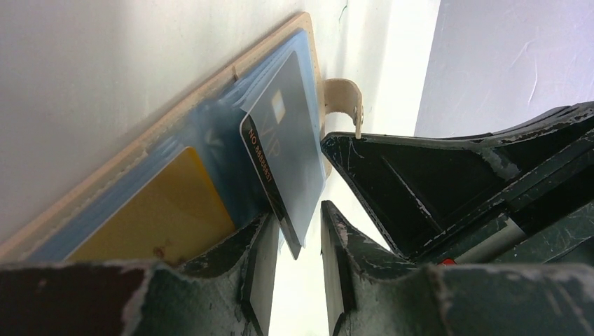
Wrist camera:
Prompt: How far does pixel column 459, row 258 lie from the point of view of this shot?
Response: It's roughly 5.1 inches from the lens.

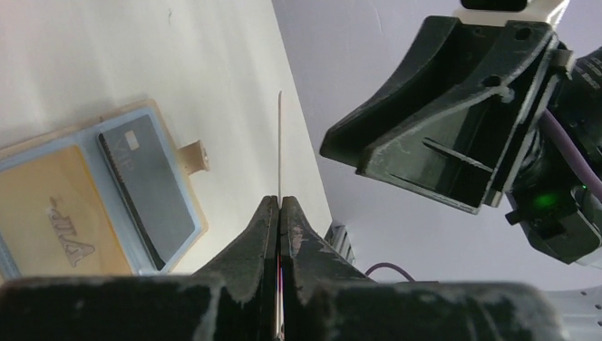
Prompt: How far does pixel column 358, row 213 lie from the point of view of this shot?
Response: It's roughly 30.8 inches from the lens.

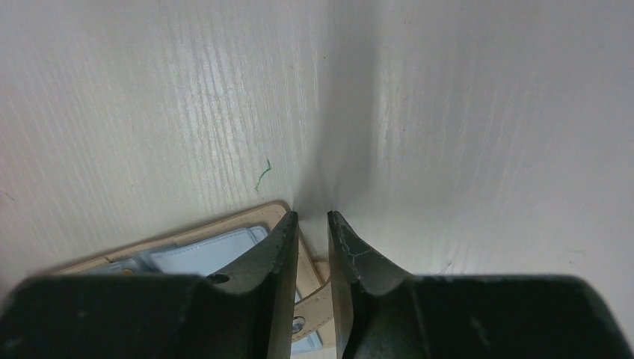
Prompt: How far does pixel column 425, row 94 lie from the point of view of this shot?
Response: It's roughly 5.0 inches from the lens.

